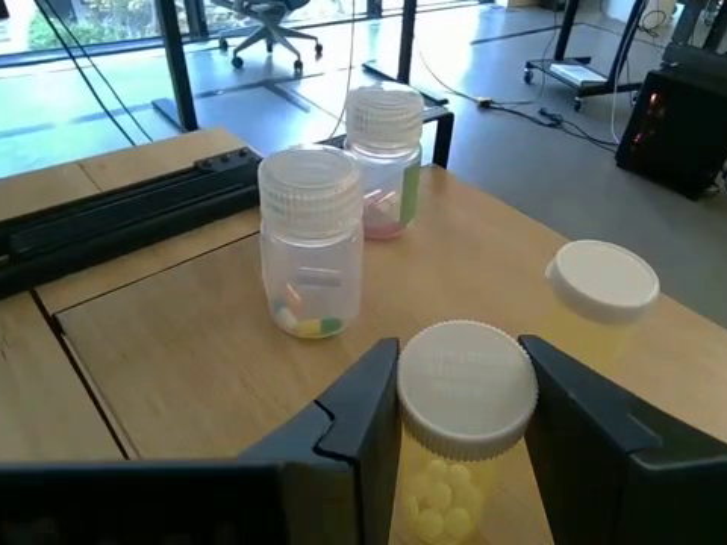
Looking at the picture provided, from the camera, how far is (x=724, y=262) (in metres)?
1.868

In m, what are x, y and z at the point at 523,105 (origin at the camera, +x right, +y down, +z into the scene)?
(1.020, -1.068, 3.019)

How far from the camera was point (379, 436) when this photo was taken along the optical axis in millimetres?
72

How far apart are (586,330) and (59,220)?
0.452m

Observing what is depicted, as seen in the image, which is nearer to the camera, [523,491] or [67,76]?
[523,491]

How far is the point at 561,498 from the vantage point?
0.248 feet

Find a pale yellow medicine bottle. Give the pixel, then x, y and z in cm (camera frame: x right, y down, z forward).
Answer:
[465,386], at (1.8, 2.0, 8.5)

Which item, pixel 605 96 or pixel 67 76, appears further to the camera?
pixel 605 96

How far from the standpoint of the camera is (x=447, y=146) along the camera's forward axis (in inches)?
10.83

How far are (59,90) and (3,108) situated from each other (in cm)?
29.9

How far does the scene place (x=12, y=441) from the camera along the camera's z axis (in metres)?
0.306

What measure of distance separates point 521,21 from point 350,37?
6.447 ft

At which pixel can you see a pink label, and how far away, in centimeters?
(383,226), 21.9 centimeters

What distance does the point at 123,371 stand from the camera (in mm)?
167

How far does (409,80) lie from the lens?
10.571 ft

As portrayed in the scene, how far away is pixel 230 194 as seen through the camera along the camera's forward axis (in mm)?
486

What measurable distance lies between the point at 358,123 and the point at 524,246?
96 millimetres

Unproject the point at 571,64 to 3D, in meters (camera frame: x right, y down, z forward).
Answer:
(1.479, -1.482, 3.318)

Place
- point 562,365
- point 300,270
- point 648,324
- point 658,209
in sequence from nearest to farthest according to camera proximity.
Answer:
1. point 562,365
2. point 300,270
3. point 648,324
4. point 658,209
